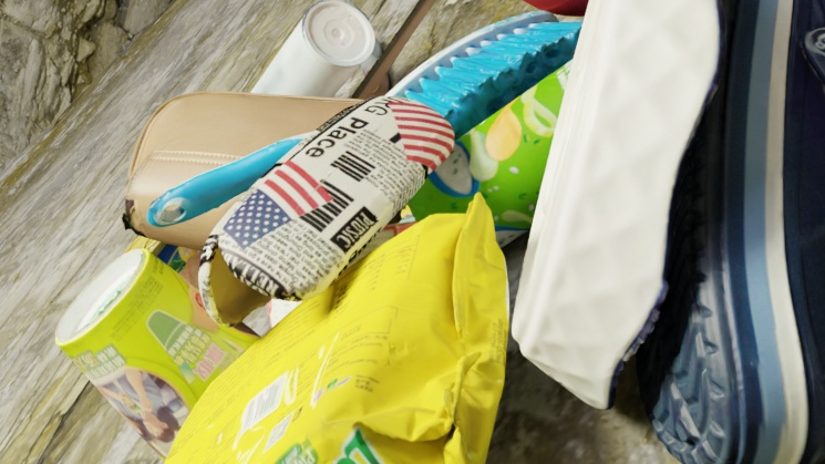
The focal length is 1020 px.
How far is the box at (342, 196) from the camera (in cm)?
53.9
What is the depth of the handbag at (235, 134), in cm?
76.3
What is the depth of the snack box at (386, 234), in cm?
60.7
